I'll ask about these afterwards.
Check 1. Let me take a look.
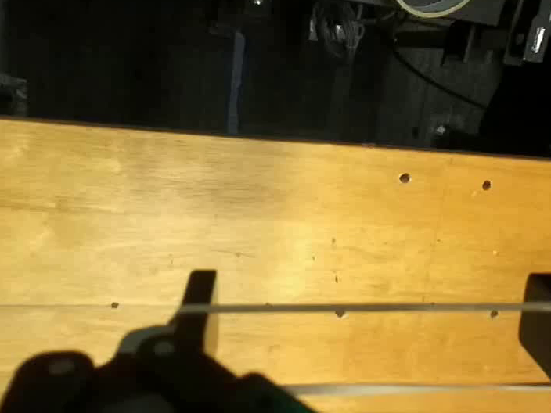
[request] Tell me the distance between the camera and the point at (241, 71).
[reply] Roughly 119.3 cm from the viewpoint.
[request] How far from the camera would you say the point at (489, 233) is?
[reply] About 52.8 cm.
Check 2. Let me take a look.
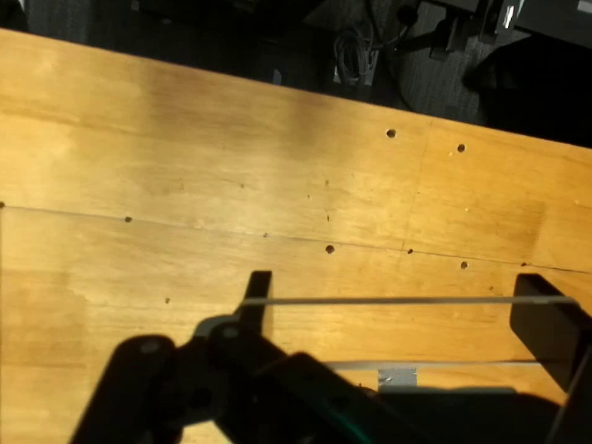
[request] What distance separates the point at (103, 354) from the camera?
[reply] Depth: 44.5 cm.
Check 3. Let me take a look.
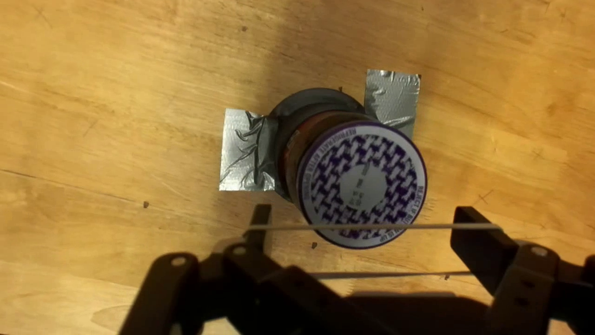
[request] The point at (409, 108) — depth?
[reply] Roughly 29.6 cm.
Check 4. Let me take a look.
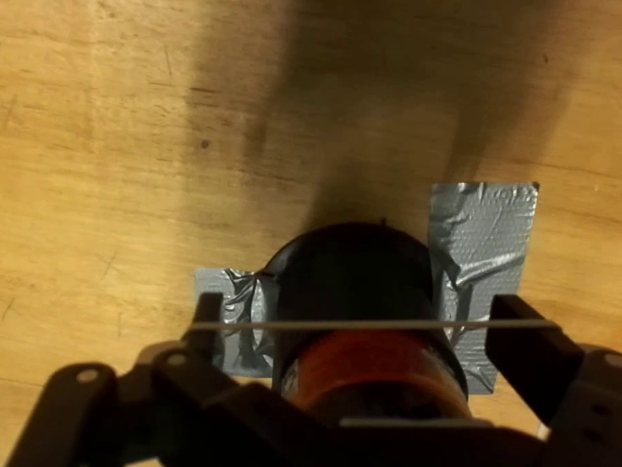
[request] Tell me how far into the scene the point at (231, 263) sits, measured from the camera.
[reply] Around 25.7 cm.
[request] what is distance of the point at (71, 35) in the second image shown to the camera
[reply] Depth: 117.3 cm.
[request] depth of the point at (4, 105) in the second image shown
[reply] About 37.7 cm.
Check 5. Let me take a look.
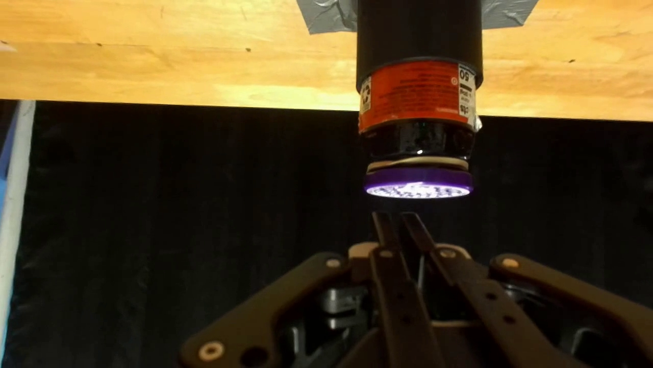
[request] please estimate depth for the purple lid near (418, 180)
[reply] It's 20.0 cm away.
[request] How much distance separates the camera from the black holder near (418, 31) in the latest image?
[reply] Depth: 20.7 cm.
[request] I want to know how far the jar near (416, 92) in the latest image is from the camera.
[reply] Close to 20.4 cm.
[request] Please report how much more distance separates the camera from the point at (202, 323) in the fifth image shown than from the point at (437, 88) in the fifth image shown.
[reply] My estimate is 49.6 cm.
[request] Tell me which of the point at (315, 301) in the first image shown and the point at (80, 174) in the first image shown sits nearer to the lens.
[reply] The point at (80, 174) in the first image shown.
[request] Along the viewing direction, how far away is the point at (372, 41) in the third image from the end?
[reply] Looks like 28.3 cm.
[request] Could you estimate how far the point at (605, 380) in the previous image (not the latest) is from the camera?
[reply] 10.8 cm or so.
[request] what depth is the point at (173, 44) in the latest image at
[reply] About 33.2 cm from the camera.
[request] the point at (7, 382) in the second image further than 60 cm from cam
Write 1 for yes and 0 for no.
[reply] 0
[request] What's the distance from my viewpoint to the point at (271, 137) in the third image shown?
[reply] Its depth is about 28.8 cm.
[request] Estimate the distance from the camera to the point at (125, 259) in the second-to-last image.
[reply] Close to 25.4 cm.
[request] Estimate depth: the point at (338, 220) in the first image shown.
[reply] Approximately 48.8 cm.
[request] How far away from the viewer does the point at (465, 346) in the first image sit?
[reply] Its depth is about 55.9 cm.
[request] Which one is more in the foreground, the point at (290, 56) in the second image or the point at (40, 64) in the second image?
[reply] The point at (40, 64) in the second image sits closer.
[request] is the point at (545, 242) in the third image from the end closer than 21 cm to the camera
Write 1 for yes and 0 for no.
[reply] 0
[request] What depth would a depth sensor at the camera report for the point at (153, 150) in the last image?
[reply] Its depth is about 71.3 cm.
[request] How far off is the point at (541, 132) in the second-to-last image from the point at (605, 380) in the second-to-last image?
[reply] My estimate is 15.1 cm.
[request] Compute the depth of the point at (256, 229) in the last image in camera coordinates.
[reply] It's about 71.0 cm away.
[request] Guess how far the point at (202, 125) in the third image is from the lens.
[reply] Roughly 28.2 cm from the viewpoint.
